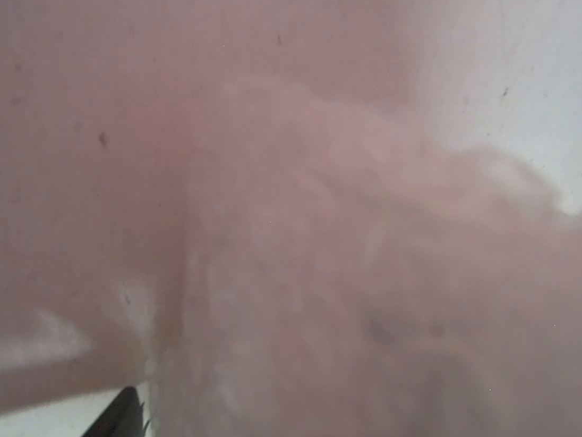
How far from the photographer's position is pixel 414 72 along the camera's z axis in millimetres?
101

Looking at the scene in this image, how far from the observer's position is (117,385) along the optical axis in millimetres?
96

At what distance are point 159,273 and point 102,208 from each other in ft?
0.073

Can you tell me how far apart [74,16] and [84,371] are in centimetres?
7.8

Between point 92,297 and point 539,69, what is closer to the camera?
point 92,297

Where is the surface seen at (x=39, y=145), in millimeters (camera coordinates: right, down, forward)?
(-48, -13, 62)

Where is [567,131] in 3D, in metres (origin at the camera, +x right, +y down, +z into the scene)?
(0.110, -0.033, 0.154)

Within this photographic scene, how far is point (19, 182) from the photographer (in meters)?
0.063

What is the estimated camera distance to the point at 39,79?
5.8 cm

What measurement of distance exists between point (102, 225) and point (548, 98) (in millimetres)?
154

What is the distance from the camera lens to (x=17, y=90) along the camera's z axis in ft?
0.187

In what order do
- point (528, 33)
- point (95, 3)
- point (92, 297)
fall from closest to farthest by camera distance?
point (95, 3) < point (92, 297) < point (528, 33)

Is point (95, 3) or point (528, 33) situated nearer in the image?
point (95, 3)

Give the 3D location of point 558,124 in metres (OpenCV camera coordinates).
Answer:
(0.102, -0.035, 0.149)

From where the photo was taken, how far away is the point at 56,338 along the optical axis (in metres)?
0.081

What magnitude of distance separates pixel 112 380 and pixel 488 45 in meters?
0.141

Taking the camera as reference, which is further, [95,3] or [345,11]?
[345,11]

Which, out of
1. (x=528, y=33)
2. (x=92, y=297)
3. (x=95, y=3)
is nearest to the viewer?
(x=95, y=3)

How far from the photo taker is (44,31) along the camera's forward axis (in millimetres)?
56

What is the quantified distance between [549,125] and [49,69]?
6.52 inches

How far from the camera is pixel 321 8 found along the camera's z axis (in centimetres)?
8.0

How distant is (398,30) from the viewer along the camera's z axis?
9.3cm

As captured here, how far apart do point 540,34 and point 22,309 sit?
16.5 centimetres
